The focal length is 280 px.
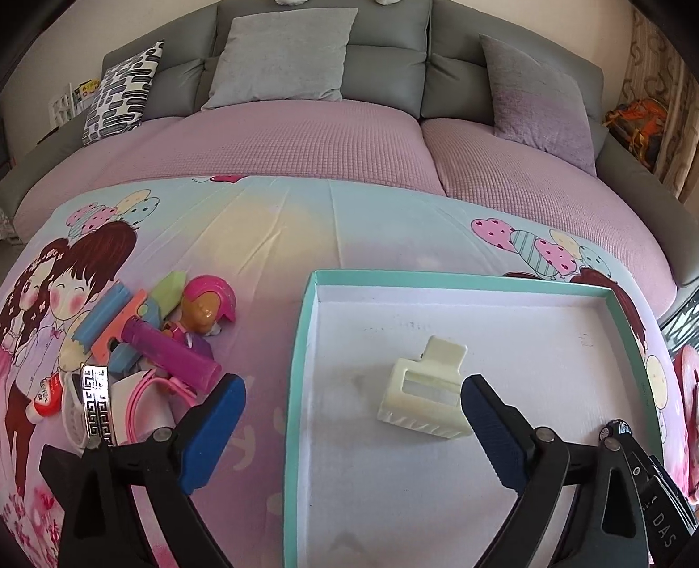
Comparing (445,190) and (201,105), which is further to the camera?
(201,105)

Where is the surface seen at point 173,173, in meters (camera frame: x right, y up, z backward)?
(-0.284, 0.184, -0.353)

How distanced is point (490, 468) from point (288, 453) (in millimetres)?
117

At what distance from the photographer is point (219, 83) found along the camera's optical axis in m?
0.56

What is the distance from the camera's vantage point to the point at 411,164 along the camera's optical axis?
395 millimetres

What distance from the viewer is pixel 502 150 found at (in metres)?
0.48

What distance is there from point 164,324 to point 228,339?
0.05m

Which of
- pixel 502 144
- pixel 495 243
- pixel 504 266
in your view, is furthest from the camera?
pixel 502 144

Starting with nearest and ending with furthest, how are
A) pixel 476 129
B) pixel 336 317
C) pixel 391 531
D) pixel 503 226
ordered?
pixel 391 531
pixel 336 317
pixel 503 226
pixel 476 129

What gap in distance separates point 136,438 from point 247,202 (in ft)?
0.80

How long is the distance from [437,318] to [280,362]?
0.11 metres

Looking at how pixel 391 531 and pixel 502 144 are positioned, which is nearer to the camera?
pixel 391 531

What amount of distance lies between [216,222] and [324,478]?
0.24m

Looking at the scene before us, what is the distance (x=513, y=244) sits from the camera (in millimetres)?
254

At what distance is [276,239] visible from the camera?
0.770ft

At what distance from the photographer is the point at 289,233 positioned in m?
0.24

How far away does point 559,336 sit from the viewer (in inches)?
7.07

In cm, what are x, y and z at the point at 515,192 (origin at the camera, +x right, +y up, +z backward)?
(26.9, 15.2, -37.1)

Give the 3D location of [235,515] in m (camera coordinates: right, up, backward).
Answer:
(-0.064, -0.125, -0.101)

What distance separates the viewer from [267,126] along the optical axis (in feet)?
1.48

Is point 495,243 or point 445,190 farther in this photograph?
point 445,190

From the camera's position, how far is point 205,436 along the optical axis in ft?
0.23

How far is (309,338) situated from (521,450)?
134 mm
